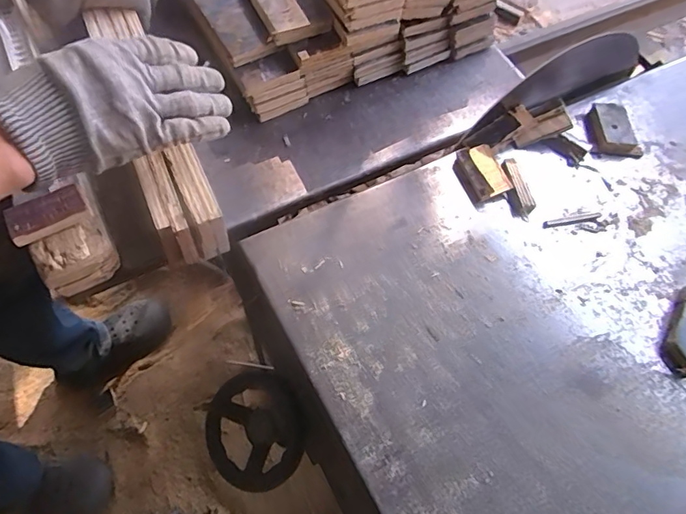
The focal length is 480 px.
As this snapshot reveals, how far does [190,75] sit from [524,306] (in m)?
0.358

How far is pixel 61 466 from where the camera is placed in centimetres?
99.0

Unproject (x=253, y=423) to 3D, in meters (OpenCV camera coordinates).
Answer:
(-0.100, 0.185, 0.534)

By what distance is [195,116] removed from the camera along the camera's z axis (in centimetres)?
37.9

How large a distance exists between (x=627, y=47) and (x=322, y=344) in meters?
0.499

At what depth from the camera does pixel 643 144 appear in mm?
572

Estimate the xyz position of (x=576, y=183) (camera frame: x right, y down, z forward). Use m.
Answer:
(0.256, -0.081, 0.545)

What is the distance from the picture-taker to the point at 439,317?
1.476ft

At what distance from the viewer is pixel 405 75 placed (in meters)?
0.586

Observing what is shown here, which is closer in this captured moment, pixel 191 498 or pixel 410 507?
pixel 410 507

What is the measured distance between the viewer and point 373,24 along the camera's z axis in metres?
0.489

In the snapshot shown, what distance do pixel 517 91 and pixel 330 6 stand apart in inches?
9.12

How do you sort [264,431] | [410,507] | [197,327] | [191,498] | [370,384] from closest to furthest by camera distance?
[410,507] → [370,384] → [264,431] → [191,498] → [197,327]

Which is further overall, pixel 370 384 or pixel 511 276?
pixel 511 276

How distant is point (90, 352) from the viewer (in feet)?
3.357

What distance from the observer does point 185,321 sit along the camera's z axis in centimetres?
113.8

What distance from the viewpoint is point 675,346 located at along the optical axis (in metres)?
0.454

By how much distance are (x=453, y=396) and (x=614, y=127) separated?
36.8 centimetres

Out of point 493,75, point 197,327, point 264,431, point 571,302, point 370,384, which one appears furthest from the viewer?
point 197,327

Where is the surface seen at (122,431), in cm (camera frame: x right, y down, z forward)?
(-47.6, 37.6, 102.4)

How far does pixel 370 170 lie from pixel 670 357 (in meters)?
0.333

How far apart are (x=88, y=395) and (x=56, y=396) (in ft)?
0.275

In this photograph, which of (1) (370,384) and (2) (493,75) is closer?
(1) (370,384)
